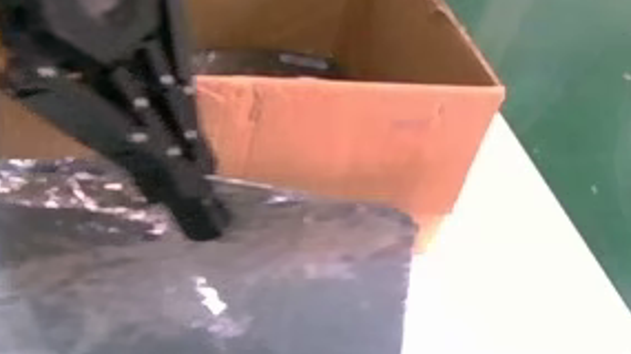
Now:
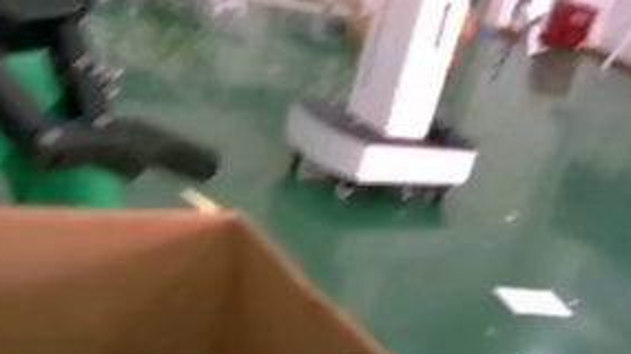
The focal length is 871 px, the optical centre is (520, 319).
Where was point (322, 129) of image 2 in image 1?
out of view
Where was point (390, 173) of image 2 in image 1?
out of view
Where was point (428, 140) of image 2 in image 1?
out of view
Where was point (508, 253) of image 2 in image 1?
out of view
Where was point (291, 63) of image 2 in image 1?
out of view
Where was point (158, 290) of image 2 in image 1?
out of view
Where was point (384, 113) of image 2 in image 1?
out of view
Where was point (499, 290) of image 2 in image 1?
out of view
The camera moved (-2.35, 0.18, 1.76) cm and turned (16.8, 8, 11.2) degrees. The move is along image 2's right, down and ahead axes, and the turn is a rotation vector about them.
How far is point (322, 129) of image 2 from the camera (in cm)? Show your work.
Same point in image 1: out of view, so can't triangulate
Estimated depth ~ 316.8 cm
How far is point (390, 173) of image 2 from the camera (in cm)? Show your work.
Same point in image 1: out of view, so can't triangulate
Estimated depth ~ 325.3 cm
